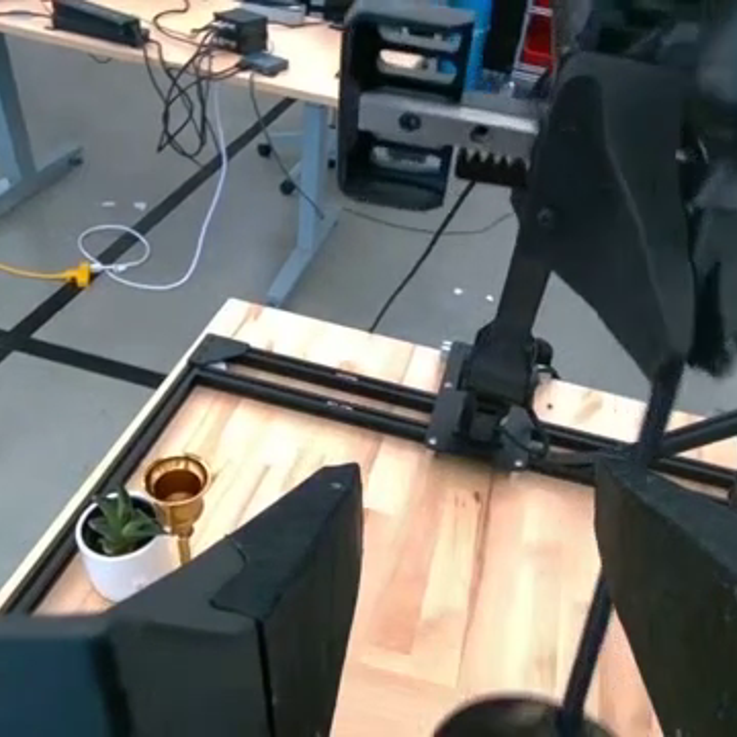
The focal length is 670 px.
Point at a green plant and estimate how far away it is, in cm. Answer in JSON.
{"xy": [123, 525], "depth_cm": 58.8}
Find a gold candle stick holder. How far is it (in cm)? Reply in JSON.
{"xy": [179, 478], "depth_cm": 33.1}
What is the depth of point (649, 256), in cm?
14.4
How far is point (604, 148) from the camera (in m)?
0.160
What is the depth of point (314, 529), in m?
0.077
